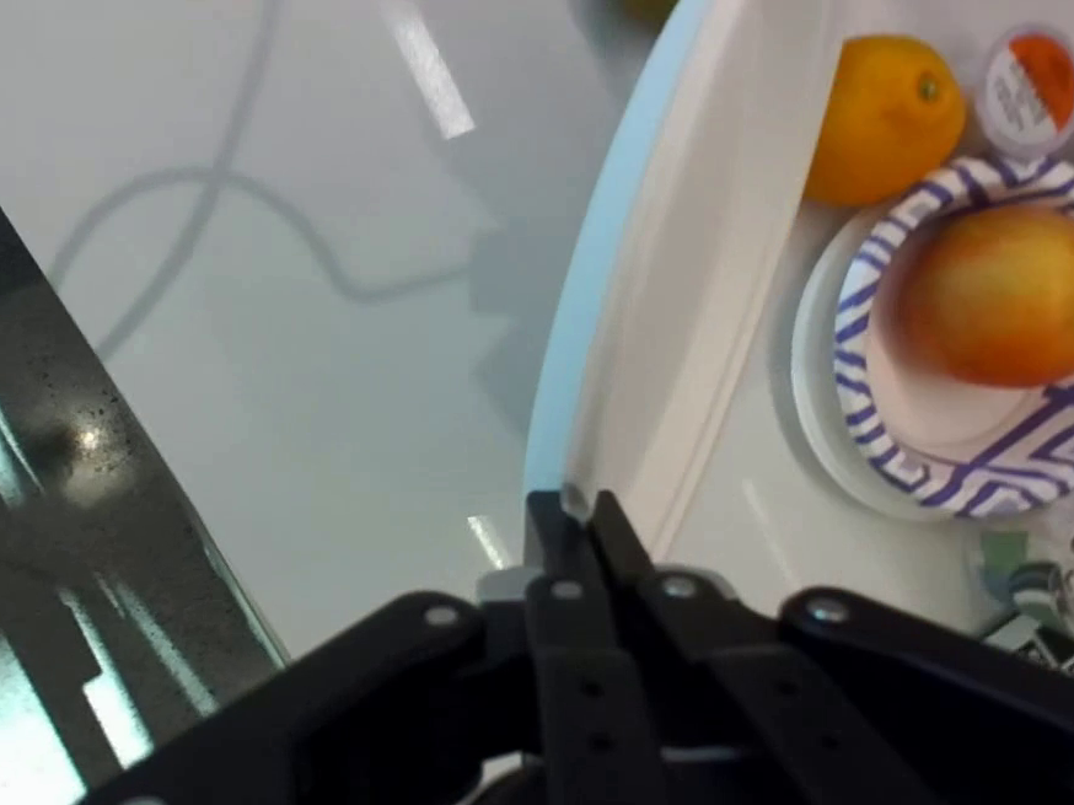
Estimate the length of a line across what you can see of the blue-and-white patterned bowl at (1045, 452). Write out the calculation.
Actual size ≈ 14.4 cm
Edges: (994, 160), (994, 515)
Size in pixels = 515 − 160 = 355 px
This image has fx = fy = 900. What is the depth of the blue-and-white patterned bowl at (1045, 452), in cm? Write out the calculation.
Distance from the camera = focal length × actual size / size in pixels = 900 × 14.4 / 355 = 36.5 cm
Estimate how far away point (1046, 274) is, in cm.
33.5
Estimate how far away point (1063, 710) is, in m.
0.100
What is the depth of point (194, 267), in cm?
33.6
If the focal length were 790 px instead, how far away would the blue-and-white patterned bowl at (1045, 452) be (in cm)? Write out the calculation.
Distance from the camera = focal length × actual size / size in pixels = 790 × 14.4 / 355 = 32.0 cm
